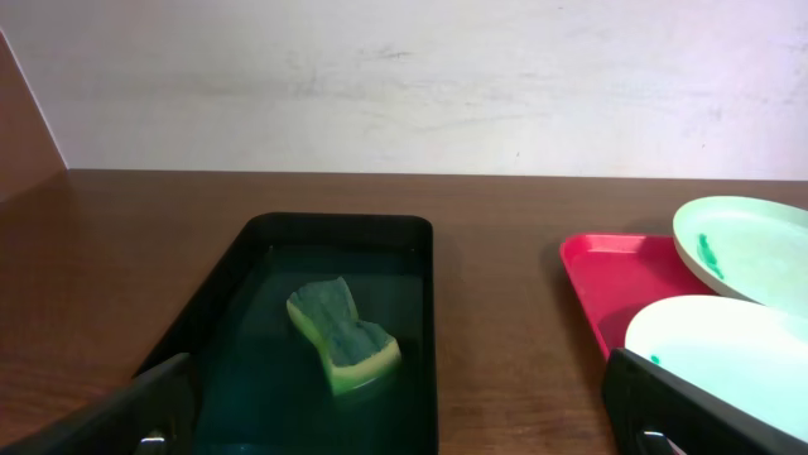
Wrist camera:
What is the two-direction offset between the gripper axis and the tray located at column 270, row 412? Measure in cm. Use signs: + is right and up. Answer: -9.1, -16.1
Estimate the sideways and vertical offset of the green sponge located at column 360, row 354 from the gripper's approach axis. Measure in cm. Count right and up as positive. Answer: -3.3, -14.2
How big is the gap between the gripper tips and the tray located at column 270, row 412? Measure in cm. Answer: 22.2
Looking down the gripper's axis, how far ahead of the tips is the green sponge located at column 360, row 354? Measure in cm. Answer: 15.7
